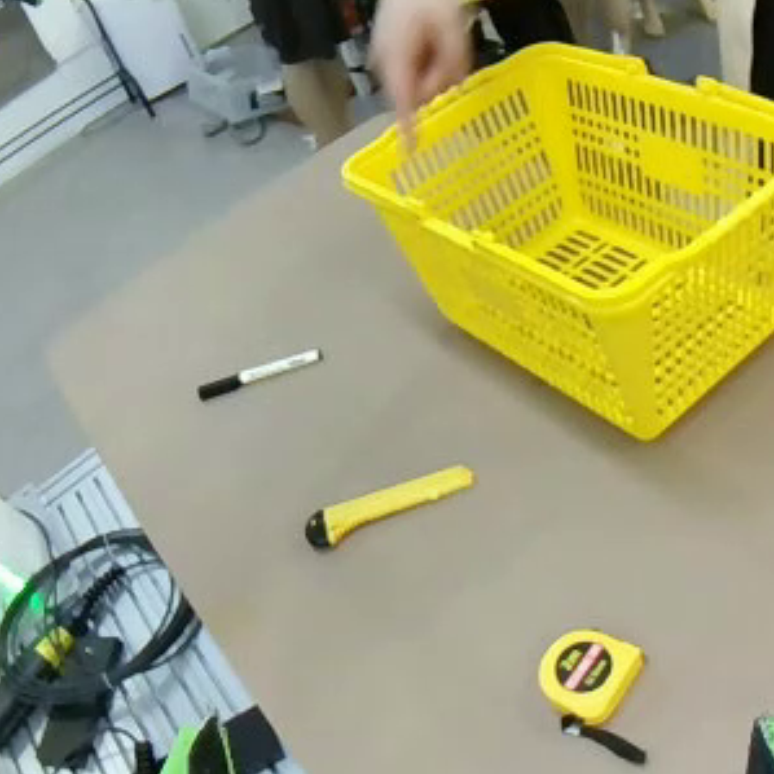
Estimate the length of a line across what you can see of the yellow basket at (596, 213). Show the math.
True size ≈ 27.6 cm
Edge pixels: (499, 348), (668, 82)
Size in pixels = sqrt((668 - 499)^2 + (348 - 82)^2) = 315 px
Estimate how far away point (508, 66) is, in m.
0.843
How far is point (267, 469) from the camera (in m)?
0.850
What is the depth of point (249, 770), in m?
0.802
